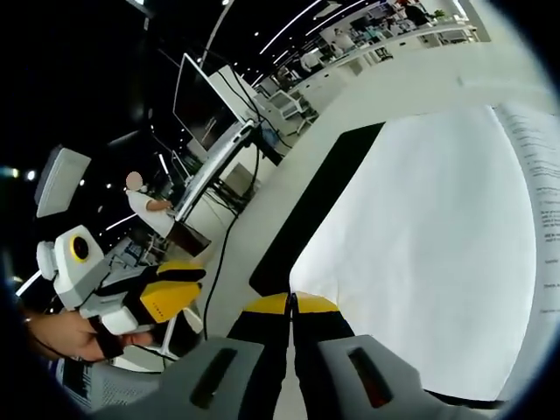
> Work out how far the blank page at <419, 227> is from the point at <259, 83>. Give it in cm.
529.9 cm.
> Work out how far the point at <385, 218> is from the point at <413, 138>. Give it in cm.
13.0 cm.
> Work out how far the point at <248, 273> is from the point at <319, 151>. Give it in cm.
26.6 cm.
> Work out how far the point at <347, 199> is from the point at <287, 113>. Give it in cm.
316.5 cm.
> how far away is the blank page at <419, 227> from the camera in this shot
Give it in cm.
12.3 cm.
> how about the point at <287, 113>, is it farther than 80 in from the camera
Yes.
